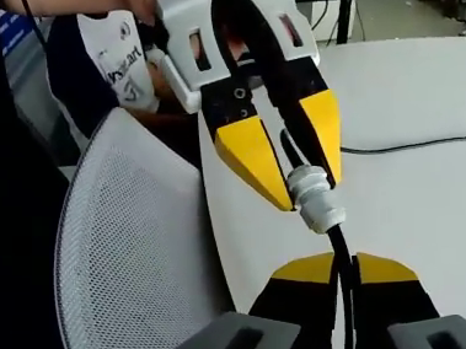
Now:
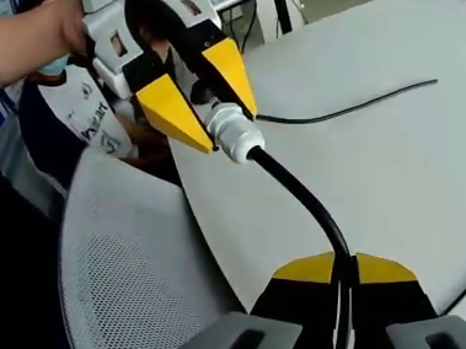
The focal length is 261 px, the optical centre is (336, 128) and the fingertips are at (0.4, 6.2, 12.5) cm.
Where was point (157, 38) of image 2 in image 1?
[234, 38]
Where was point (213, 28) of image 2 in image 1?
[313, 71]
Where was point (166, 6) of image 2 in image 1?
[263, 19]
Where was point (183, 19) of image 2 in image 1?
[282, 46]
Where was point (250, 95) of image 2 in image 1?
[338, 160]
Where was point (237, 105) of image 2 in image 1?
[324, 170]
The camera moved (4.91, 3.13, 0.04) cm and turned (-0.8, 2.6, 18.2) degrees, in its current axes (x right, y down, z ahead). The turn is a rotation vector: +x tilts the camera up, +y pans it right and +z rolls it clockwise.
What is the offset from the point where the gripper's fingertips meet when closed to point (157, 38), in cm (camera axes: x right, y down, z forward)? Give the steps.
In image 1: (234, 38)
Lens distortion: too large to triangulate
Depth ≈ 15.1 cm
Right of the camera ≈ -13.2 cm
Down from the camera ≈ -6.6 cm
Offset = (right, down, depth) - fingertips = (-13.2, -6.6, 15.1) - (0.4, 6.2, 12.5) = (-13.6, -12.8, 2.6) cm
Between the fingers? no
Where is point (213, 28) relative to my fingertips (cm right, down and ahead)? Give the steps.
In image 1: (313, 71)
Lens distortion: too large to triangulate
Depth ≈ 13.8 cm
Right of the camera ≈ -7.5 cm
Down from the camera ≈ -6.1 cm
Offset = (right, down, depth) - fingertips = (-7.5, -6.1, 13.8) - (0.4, 6.2, 12.5) = (-7.9, -12.3, 1.3) cm
Between the fingers? no
